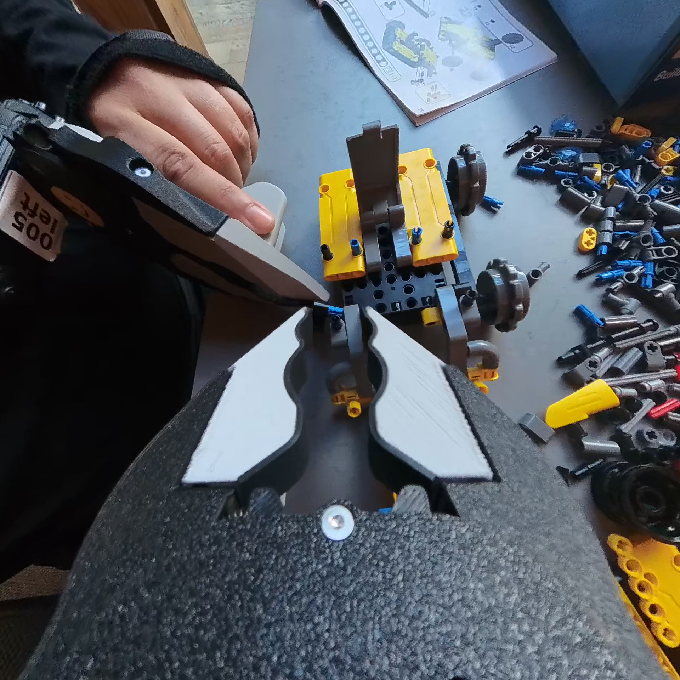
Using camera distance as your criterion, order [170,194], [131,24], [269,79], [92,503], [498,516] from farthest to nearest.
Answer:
1. [131,24]
2. [269,79]
3. [92,503]
4. [170,194]
5. [498,516]

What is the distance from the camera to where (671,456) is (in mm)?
138

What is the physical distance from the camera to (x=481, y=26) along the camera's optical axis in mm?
244

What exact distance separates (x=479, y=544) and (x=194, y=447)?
0.206 ft

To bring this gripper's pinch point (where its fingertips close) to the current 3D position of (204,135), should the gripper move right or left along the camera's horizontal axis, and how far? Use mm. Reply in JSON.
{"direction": "left", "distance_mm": 71}

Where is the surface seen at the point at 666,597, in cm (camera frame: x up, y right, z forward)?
(-11.0, 14.0, 12.2)

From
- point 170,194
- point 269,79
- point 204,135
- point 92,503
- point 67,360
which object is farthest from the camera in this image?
point 269,79

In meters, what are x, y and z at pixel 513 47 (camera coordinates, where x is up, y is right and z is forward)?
(0.239, 0.142, 0.234)

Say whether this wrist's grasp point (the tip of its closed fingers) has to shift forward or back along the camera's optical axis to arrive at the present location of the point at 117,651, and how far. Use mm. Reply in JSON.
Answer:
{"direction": "back", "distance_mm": 115}

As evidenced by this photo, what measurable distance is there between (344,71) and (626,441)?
0.34m

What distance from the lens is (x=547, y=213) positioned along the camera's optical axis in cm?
19.0

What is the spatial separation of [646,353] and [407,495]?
7.01 inches

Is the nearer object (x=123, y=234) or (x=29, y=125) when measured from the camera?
(x=29, y=125)

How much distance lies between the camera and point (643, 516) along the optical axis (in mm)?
128

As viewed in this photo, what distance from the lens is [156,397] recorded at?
9.76 inches

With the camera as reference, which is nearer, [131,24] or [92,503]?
[92,503]

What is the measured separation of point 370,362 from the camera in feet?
0.37

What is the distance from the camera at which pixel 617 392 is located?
0.492ft

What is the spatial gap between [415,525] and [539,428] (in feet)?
0.43

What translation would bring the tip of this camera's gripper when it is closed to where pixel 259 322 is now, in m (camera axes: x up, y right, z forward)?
(-0.003, -0.053, 0.037)

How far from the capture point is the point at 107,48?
0.13 meters

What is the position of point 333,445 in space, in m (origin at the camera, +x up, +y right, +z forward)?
(-0.060, -0.004, 0.163)

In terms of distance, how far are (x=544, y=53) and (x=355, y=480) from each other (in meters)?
0.35

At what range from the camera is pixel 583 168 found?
0.18 metres

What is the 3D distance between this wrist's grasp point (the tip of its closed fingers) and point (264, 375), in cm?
7.0

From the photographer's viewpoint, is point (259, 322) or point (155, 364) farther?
point (155, 364)

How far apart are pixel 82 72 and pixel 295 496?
0.23 m
